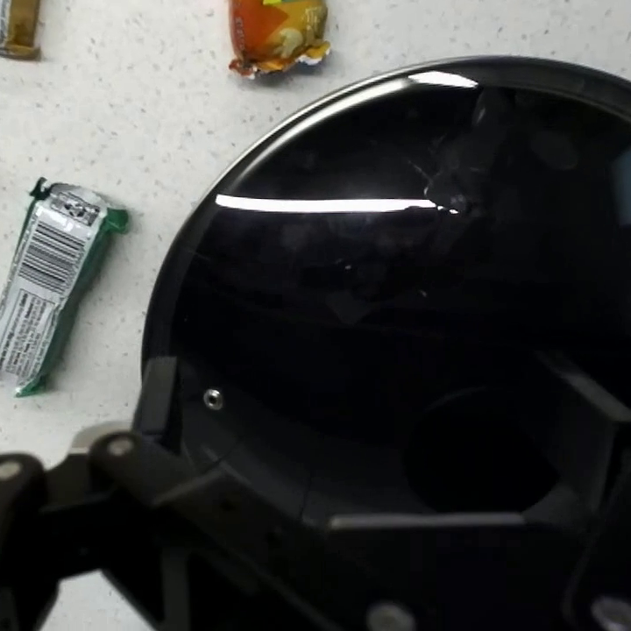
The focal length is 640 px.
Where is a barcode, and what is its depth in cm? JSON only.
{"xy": [53, 255], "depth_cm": 32.1}
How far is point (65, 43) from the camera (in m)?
0.310
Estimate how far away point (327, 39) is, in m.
0.298
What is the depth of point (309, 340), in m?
0.288
